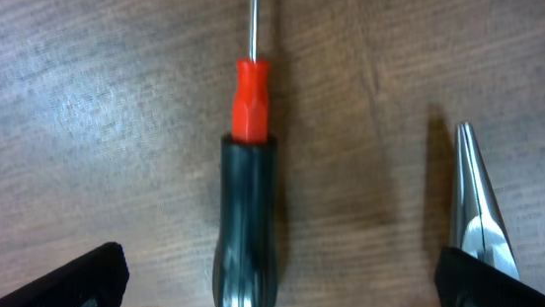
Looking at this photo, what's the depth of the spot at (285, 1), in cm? I'd estimate 9.5 centimetres.
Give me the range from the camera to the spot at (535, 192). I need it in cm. Approximately 10.4 centimetres.
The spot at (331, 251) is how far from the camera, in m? I'd say 0.119 metres.
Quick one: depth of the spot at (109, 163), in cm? Roughly 11.9 centimetres from the viewpoint.
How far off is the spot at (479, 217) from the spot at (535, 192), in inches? ~1.1 inches
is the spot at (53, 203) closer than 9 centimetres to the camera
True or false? false
